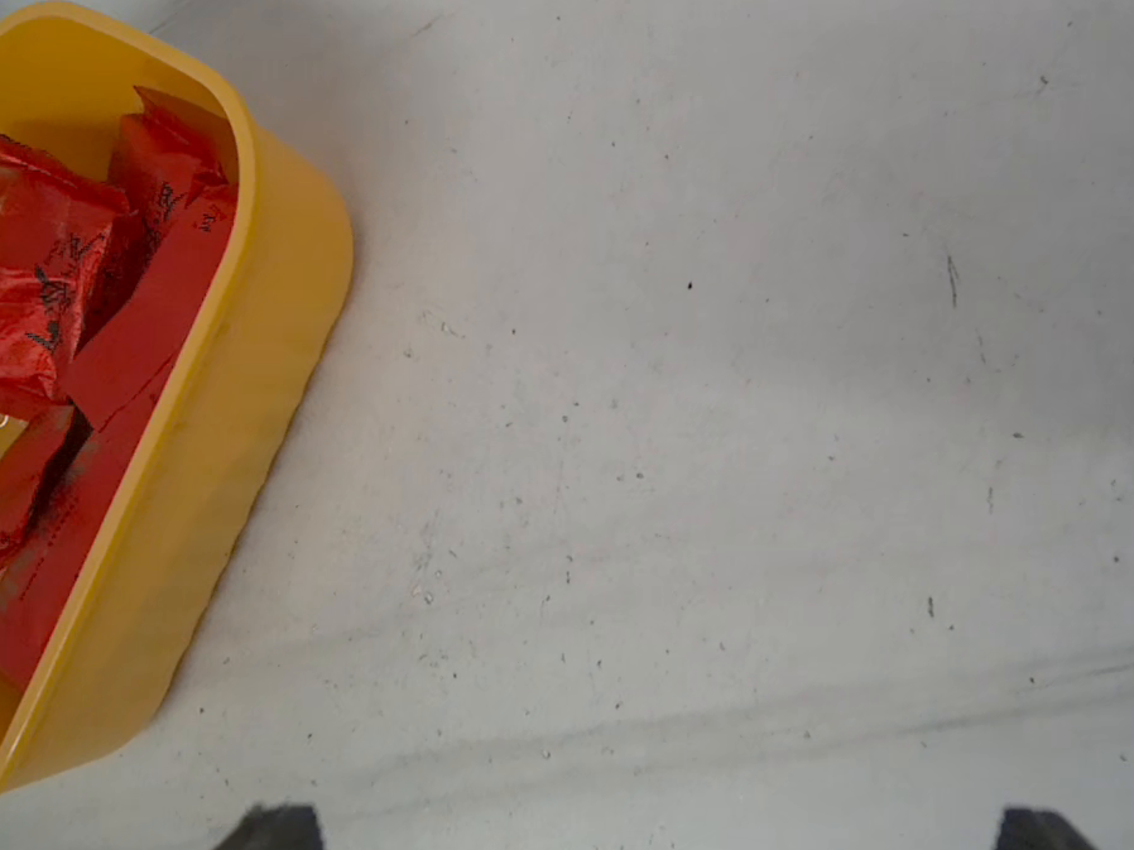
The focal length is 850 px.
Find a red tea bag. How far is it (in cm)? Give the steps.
Location: (51, 229)
Opposite edges: (0, 410), (73, 173)
Apparent size = √((73 − 0)² + (410 − 173)²) = 248 px
True size ≈ 8.4 cm
Distance = focal length × true size / apparent size = 850 × 8.4 / 248 = 28.8 cm
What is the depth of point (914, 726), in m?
0.226
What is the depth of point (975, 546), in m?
0.228
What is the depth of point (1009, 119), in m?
0.244
